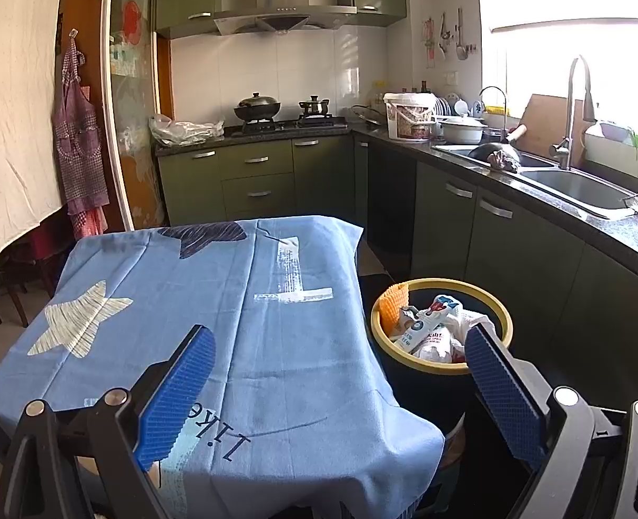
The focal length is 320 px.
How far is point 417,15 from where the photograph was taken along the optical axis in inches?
66.62

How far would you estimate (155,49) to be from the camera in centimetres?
164.7

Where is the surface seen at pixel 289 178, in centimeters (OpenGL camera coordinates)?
(-19.0, 51.2, -201.6)

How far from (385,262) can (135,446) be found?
5.685 feet

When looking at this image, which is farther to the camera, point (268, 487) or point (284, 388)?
point (284, 388)

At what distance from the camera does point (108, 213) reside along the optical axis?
136.4 centimetres

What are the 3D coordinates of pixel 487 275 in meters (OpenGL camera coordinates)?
(0.482, -0.051, -0.840)

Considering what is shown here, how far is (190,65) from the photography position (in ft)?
6.538

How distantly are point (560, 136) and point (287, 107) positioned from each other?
75.91 inches

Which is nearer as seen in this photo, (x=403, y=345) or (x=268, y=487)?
(x=268, y=487)

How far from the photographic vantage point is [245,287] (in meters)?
0.511

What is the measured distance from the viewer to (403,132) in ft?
4.372

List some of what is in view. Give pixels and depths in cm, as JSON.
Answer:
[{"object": "yellow-rimmed round bin", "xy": [443, 367], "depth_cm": 38.9}]

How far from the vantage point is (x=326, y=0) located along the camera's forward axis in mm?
1915

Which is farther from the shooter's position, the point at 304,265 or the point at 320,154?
the point at 320,154

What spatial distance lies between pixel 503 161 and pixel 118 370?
988mm

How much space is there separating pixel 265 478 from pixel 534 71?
1.717 meters

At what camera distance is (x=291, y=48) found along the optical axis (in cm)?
207.9
